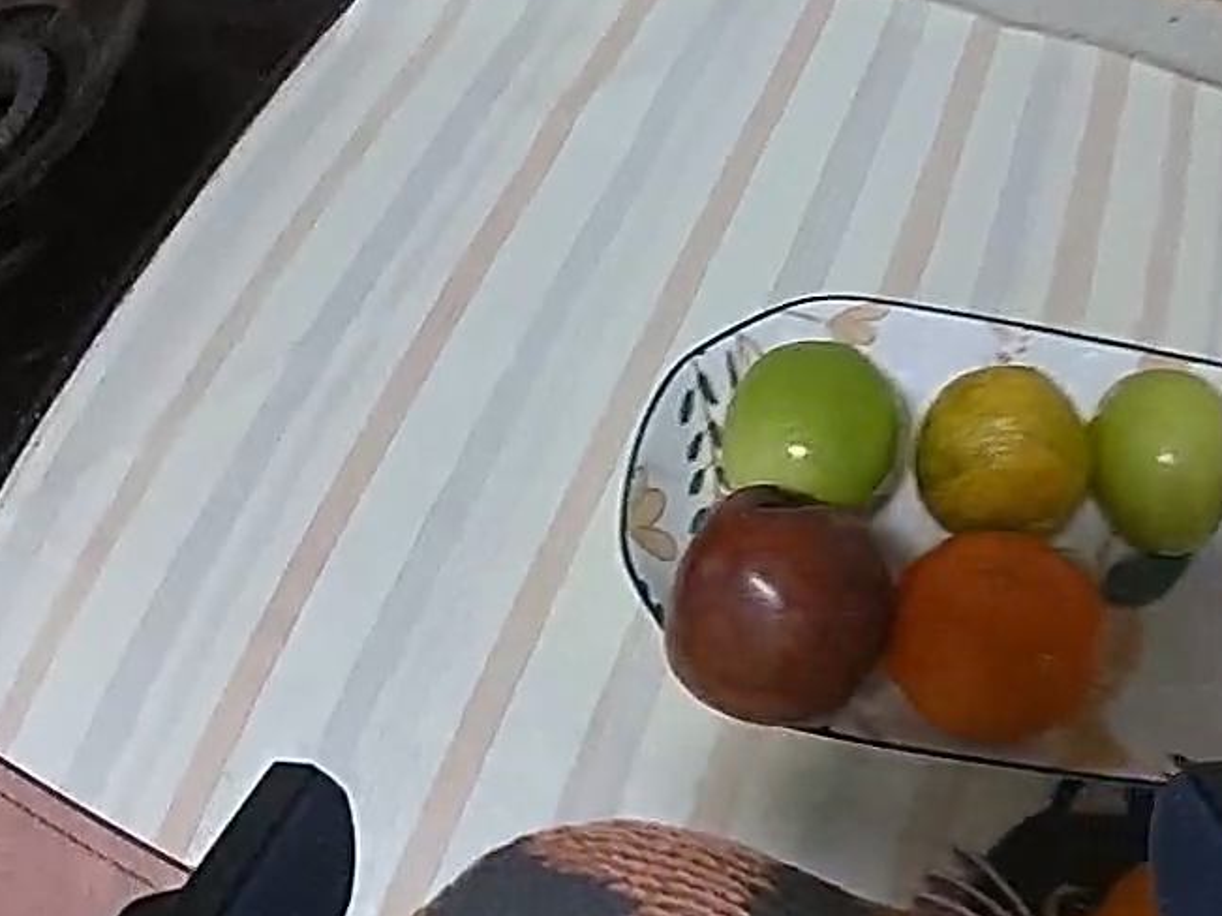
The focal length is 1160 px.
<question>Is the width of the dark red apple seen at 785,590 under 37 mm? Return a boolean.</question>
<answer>False</answer>
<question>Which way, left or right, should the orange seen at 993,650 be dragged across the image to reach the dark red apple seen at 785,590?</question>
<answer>Left</answer>
